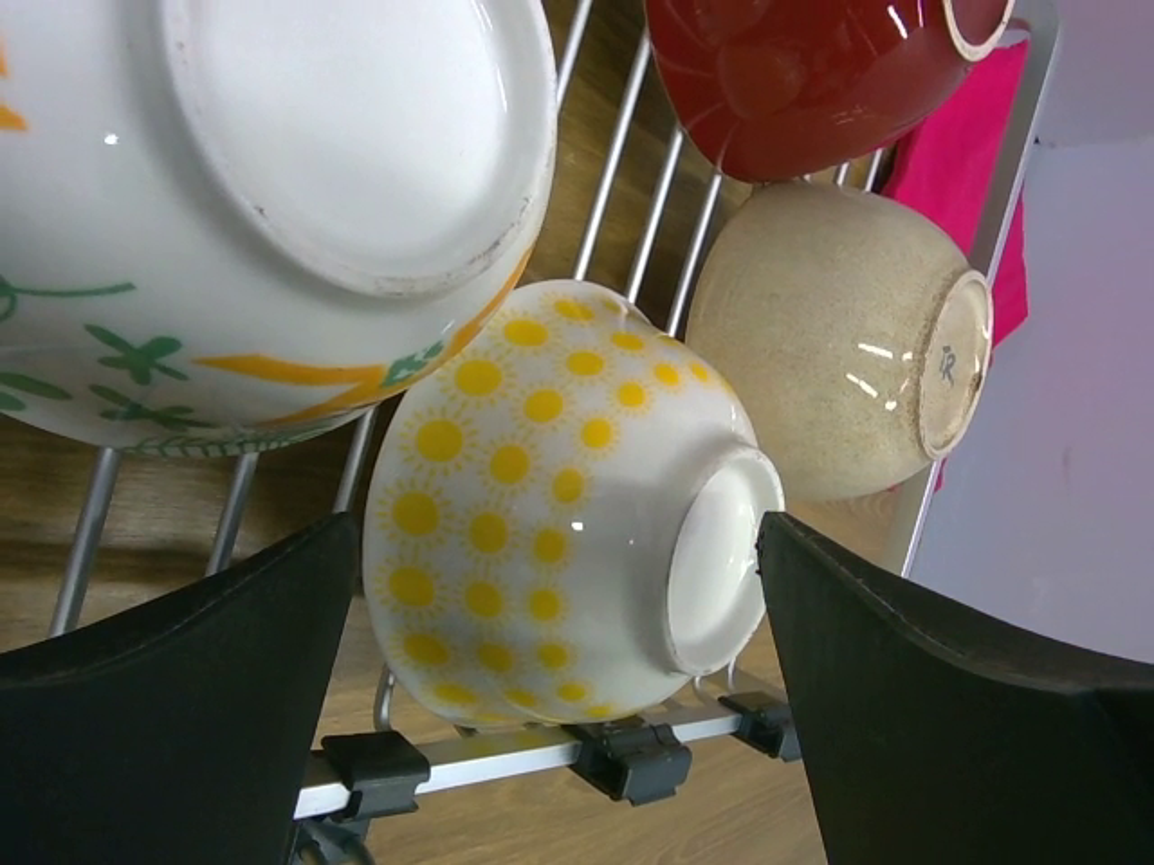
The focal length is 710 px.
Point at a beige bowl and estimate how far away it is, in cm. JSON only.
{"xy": [842, 316], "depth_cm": 20.0}
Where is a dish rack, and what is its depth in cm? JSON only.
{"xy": [635, 757], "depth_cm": 18.7}
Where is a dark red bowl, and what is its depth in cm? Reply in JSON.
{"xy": [787, 89], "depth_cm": 18.8}
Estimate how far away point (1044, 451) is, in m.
0.558
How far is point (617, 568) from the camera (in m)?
0.142
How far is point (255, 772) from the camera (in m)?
0.104
